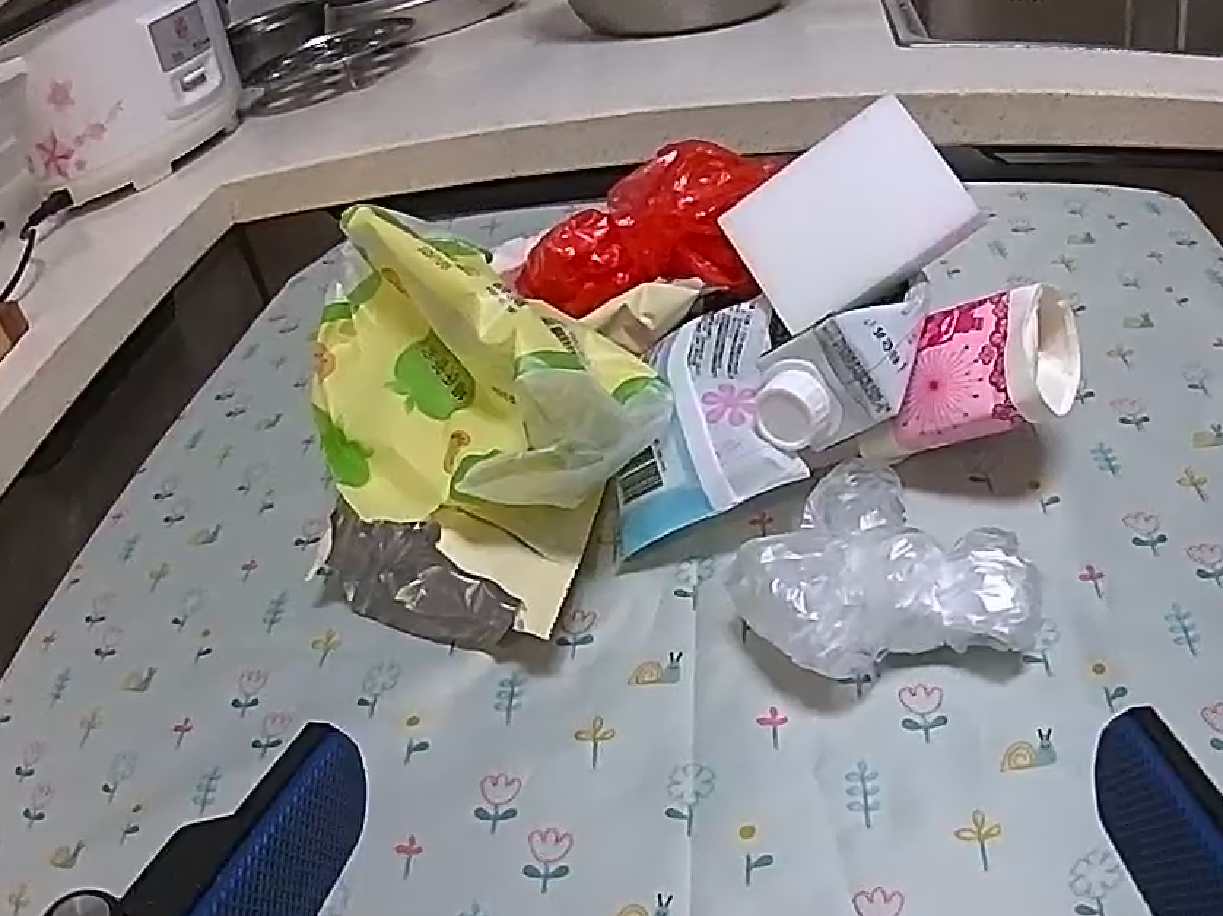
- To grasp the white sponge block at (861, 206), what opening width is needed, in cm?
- 9.8cm wide.
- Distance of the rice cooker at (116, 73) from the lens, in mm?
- Roughly 603mm.
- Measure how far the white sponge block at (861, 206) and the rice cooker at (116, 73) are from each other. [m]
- It's about 0.675m.
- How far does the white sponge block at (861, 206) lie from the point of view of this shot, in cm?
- 37.3cm.
